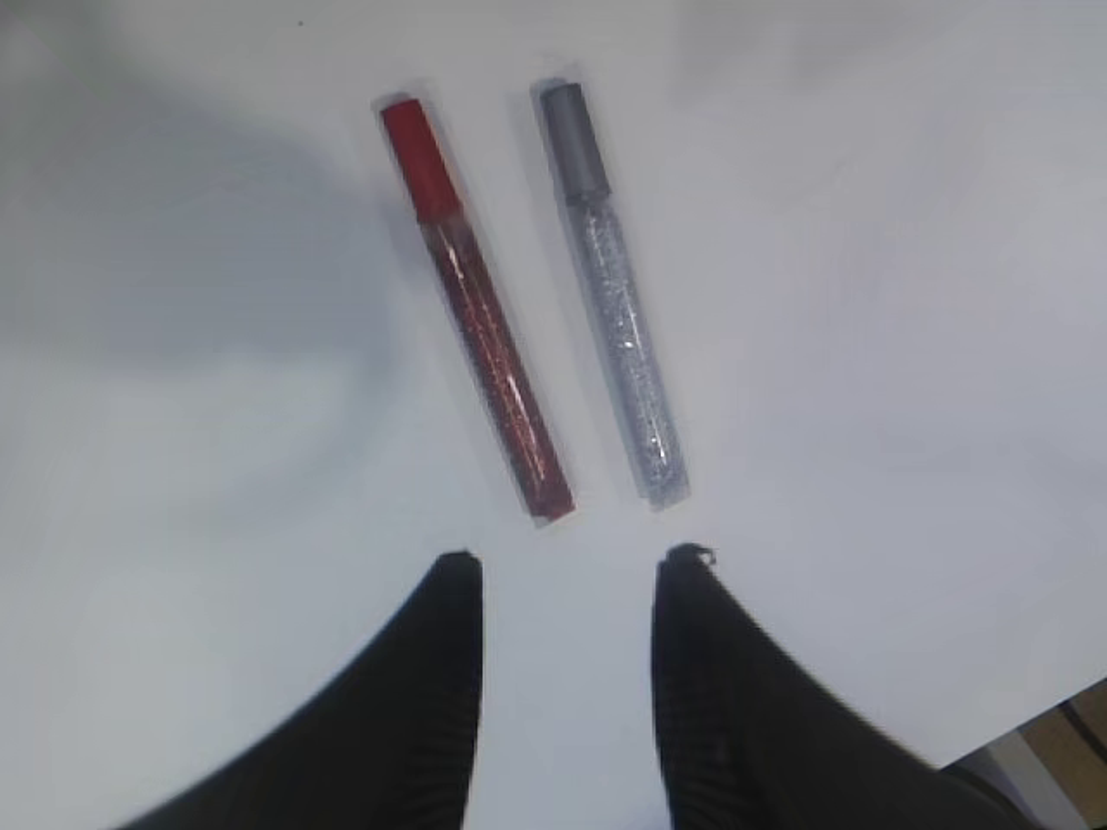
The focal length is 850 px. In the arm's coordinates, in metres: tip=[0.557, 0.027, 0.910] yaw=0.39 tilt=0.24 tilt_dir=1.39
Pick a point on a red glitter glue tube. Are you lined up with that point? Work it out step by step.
Red glitter glue tube: at (447, 232)
Going straight down, the gripper lands at: (506, 418)
Gap right in the picture ≈ -0.017 m
Gap up in the picture ≈ 0.053 m
Picture right, in the arm's axes = (cos(yaw), sin(yaw)) = (cos(0.39), sin(0.39)) = (0.925, 0.380)
Picture up, in the arm's axes = (-sin(yaw), cos(yaw)) = (-0.380, 0.925)
Move = gap right × picture right + gap up × picture up = -0.017 × (0.925, 0.380) + 0.053 × (-0.380, 0.925) = (-0.036, 0.043) m
Target = tip + move = (0.557, 0.027) + (-0.036, 0.043) = (0.521, 0.070) m
Length of the move = √((-0.036)² + 0.043²) = 0.056 m
Lined up (within 0.02 m)? 0.056 ≥ 0.02, so no
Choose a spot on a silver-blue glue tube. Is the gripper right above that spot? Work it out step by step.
Silver-blue glue tube: at (647, 424)
Going straight down, the gripper lands at: (506, 418)
Gap right in the picture ≈ 0.043 m
Gap up in the picture ≈ -0.004 m
Picture right, in the arm's axes = (cos(yaw), sin(yaw)) = (cos(0.39), sin(0.39)) = (0.925, 0.380)
Picture up, in the arm's axes = (-sin(yaw), cos(yaw)) = (-0.380, 0.925)
Move = gap right × picture right + gap up × picture up = 0.043 × (0.925, 0.380) + (-0.004) × (-0.380, 0.925) = (0.041, 0.013) m
Target = tip + move = (0.557, 0.027) + (0.041, 0.013) = (0.598, 0.040) m
Length of the move = √(0.041² + 0.013²) = 0.043 m
Lined up (within 0.02 m)? 0.043 ≥ 0.02, so no
